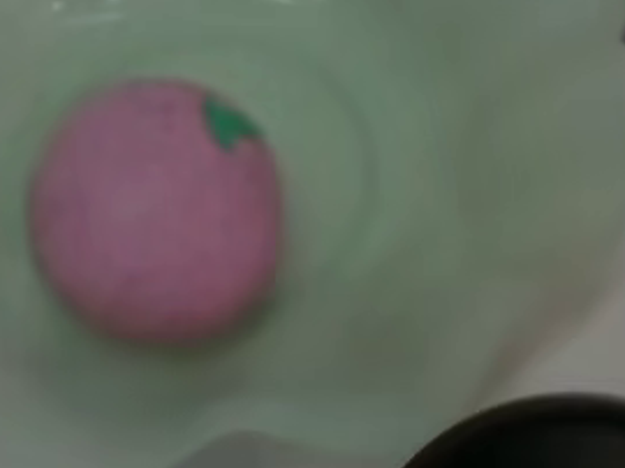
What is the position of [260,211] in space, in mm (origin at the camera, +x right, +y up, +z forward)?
(-13, 5, 339)

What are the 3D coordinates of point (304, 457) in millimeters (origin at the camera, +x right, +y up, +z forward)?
(-2, -56, 356)

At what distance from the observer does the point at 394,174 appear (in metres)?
0.389

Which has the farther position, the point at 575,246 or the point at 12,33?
the point at 12,33

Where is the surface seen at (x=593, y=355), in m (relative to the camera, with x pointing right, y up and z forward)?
(0.073, -0.031, 0.369)

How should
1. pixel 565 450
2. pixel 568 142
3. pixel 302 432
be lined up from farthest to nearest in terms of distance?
1. pixel 568 142
2. pixel 302 432
3. pixel 565 450

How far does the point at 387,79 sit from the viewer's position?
40.2cm

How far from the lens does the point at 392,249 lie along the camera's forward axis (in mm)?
379

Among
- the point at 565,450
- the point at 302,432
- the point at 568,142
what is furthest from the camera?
the point at 568,142

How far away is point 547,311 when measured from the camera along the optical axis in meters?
0.339

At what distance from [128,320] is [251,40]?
4.42 inches

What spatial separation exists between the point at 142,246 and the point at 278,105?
0.093 metres

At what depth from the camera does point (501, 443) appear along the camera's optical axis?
25.1 cm

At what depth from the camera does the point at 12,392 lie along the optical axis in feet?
1.055

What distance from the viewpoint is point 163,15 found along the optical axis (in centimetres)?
41.4

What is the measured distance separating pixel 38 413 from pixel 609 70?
16.5 cm

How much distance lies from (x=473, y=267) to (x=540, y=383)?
0.034 m

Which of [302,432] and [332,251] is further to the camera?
[332,251]

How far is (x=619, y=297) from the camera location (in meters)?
0.377

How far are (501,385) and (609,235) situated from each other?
0.050 m

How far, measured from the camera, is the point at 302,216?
38.5 centimetres

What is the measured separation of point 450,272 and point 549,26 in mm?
70

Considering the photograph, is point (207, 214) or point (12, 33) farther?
point (12, 33)
